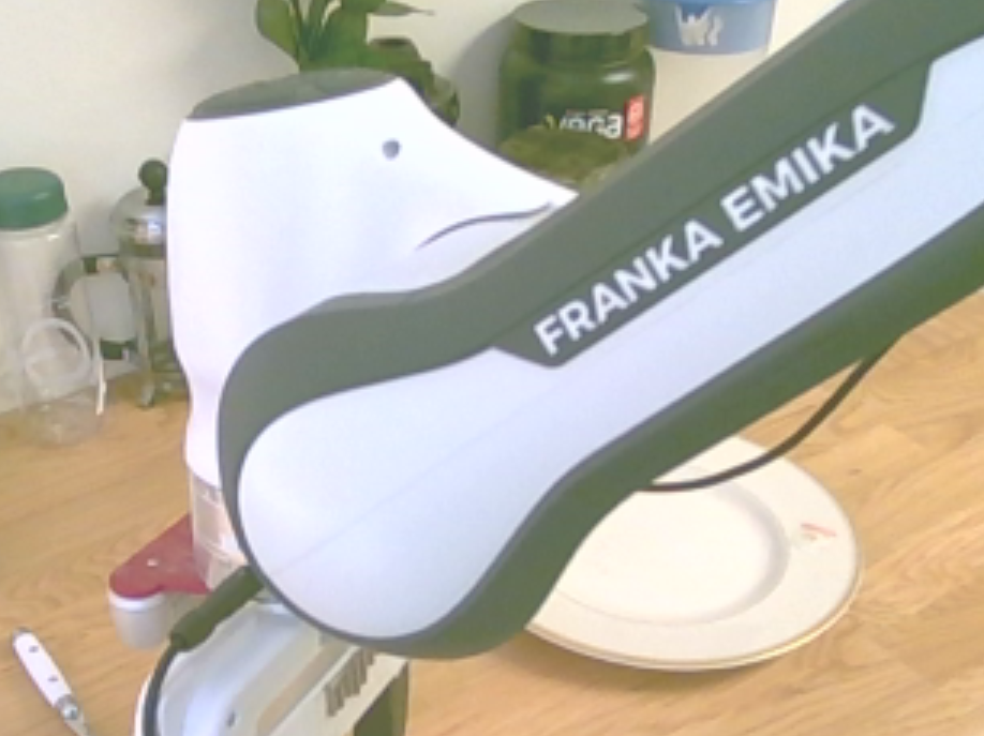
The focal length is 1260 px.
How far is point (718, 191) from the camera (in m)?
0.249
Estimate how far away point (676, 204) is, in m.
0.253
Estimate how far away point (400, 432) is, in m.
0.287
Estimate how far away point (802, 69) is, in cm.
23.9
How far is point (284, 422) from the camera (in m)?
0.301
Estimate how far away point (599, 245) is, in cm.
26.1
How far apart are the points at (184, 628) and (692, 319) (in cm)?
21.4
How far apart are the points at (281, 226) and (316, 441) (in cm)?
11.0
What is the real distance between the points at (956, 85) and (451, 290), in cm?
10.7
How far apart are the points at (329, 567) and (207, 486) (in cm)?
14.1
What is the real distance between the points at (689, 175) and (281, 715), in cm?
26.7
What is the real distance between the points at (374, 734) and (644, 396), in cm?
32.7
